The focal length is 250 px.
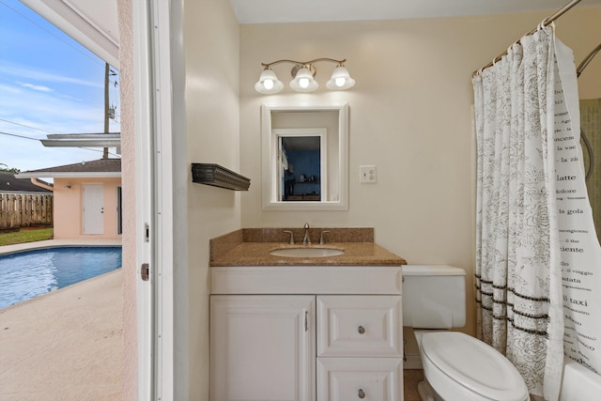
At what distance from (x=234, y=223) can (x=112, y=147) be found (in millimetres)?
1022

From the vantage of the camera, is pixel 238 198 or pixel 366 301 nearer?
pixel 366 301

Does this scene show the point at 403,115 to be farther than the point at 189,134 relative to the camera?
Yes

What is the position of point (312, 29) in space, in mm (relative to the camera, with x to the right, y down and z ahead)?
(83, -1202, 1753)

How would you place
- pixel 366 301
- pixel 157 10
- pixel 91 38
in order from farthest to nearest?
pixel 91 38, pixel 366 301, pixel 157 10

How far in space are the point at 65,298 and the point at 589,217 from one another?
4026 millimetres

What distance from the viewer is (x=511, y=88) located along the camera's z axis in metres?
1.30

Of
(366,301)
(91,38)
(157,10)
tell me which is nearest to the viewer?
(157,10)

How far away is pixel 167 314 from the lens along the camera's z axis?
0.94 meters

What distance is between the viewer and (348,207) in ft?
5.75

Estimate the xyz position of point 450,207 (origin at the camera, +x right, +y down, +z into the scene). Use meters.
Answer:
(1.03, 0.05, 1.72)

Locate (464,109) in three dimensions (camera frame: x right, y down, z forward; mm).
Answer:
(1124, -625, 1710)

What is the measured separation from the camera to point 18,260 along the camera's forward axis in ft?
3.97

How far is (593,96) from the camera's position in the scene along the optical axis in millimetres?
1667

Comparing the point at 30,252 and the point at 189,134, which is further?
the point at 30,252

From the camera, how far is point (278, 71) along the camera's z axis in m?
1.77

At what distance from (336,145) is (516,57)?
1.03 m

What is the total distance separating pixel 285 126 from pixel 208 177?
902 millimetres

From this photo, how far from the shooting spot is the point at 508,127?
4.38 feet

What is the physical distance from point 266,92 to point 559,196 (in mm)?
1660

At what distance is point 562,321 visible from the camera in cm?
107

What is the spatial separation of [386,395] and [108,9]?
2382 millimetres

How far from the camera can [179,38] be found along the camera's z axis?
95cm
